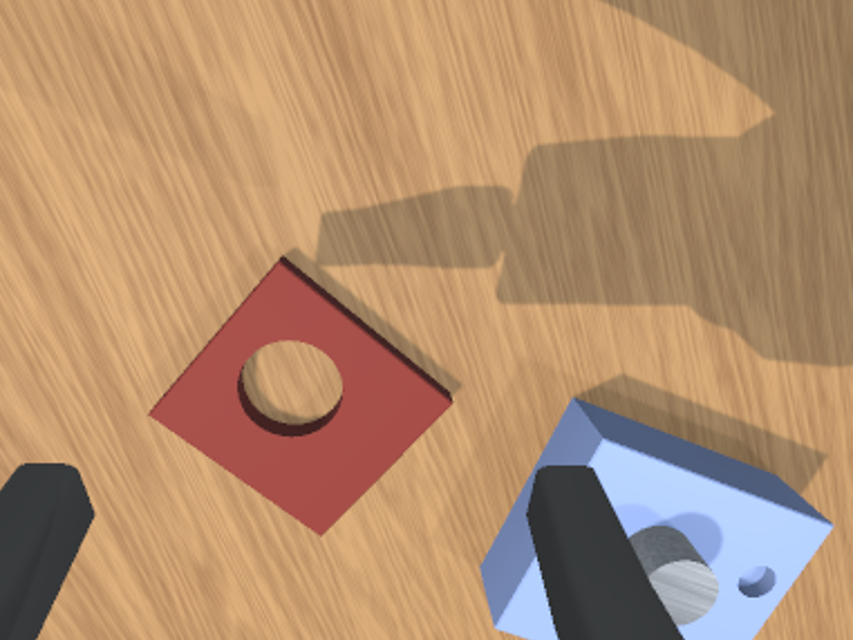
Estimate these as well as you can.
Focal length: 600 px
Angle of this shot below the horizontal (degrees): 71°
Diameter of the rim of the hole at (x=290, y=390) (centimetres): 3.1 centimeters
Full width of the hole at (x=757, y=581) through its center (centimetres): 1.2 centimeters
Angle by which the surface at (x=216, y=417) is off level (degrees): 0°
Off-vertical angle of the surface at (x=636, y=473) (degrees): 90°
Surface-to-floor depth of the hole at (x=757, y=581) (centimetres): 0.5 centimeters
